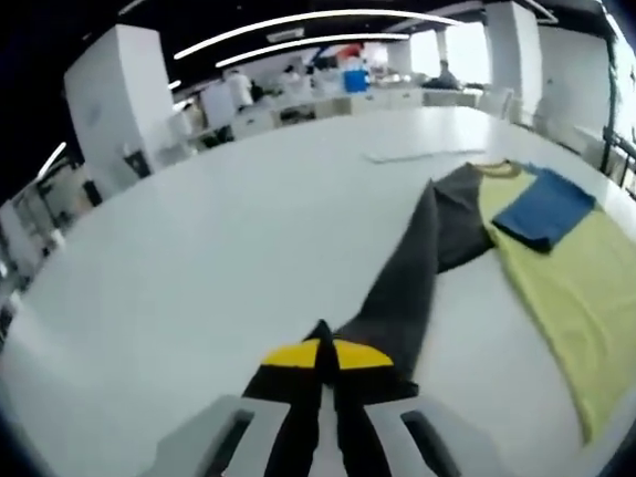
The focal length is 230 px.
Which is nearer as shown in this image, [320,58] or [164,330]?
[164,330]

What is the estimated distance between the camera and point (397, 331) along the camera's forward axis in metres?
0.155

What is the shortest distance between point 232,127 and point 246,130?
130 mm

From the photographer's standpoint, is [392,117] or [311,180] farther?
[392,117]

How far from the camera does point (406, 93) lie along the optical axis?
1965 mm

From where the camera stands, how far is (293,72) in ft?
17.053

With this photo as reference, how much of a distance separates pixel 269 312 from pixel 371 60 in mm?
6647

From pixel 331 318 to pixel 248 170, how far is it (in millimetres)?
443

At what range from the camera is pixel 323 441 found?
10.7 centimetres

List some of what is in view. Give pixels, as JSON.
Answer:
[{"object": "blue sleeve", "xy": [542, 209]}]

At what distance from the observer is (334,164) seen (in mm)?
449

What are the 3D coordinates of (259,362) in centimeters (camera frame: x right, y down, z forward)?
(-4.7, 9.7, 16.3)

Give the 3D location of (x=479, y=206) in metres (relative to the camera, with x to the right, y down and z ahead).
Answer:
(0.212, -0.043, 0.256)

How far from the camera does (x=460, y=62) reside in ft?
11.498

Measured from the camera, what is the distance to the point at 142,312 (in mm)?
225

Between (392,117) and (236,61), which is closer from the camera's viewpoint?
(392,117)

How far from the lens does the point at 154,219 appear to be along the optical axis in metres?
0.445

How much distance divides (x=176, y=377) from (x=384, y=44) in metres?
6.971
